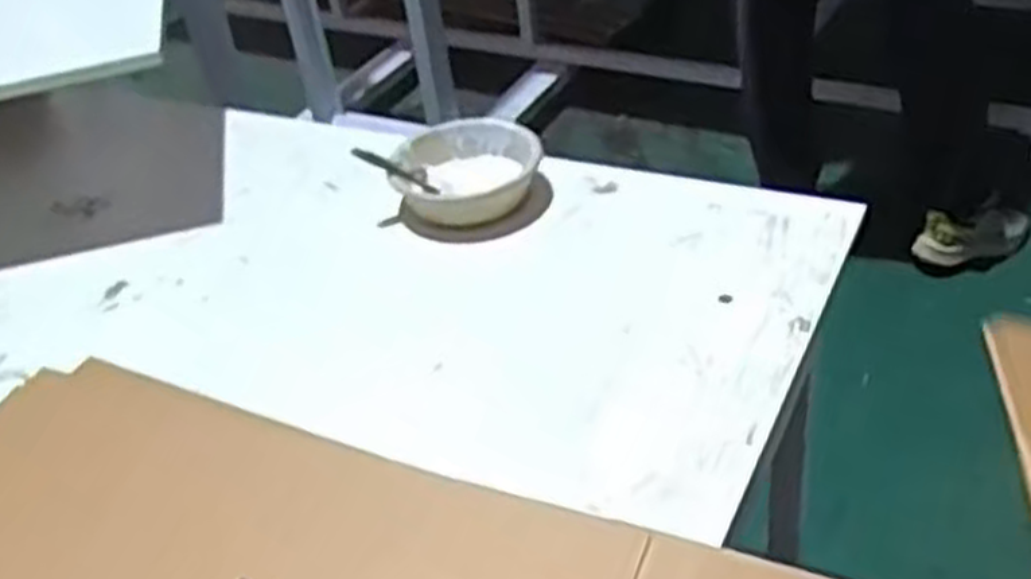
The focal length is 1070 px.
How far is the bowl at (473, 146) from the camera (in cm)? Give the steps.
Opposite edges: (389, 157), (542, 157)
Physical size ≈ 20.3 cm
Size in pixels = 542 − 389 = 153 px
Depth = focal length × physical size ÷ size in pixels = 1070 × 20.3 ÷ 153 = 142.0 cm
